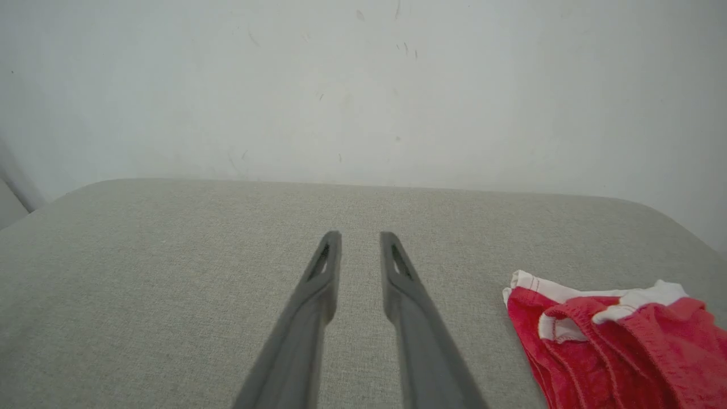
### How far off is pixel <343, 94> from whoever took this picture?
54 centimetres

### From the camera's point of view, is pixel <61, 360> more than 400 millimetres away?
no

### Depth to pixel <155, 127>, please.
64 centimetres

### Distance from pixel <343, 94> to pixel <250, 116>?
21 centimetres

